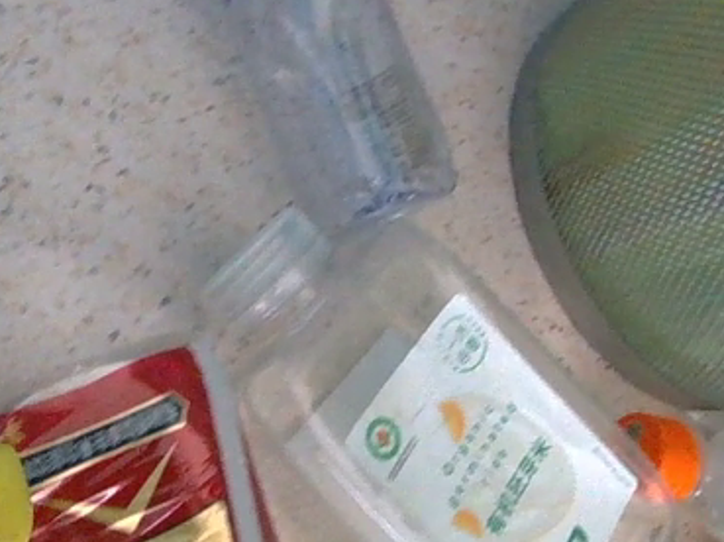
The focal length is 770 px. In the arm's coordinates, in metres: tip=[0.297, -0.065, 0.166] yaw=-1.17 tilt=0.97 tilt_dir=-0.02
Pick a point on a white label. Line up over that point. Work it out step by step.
White label: at (479, 474)
Spot straight below the gripper: (191, 494)
Gap right in the image ≈ 0.087 m
Gap up in the image ≈ 0.008 m
Image right, in the arm's axes = (cos(yaw), sin(yaw)) = (cos(-1.17), sin(-1.17)) = (0.390, -0.921)
Image up, in the arm's axes = (-sin(yaw), cos(yaw)) = (0.921, 0.390)
Move = gap right × image right + gap up × image up = 0.087 × (0.390, -0.921) + 0.008 × (0.921, 0.390) = (0.041, -0.077) m
New position = tip + move = (0.297, -0.065) + (0.041, -0.077) = (0.338, -0.142) m
Distance to move = √(0.041² + (-0.077)²) = 0.087 m
Lined up already (within 0.02 m)? 0.087 ≥ 0.02, so no
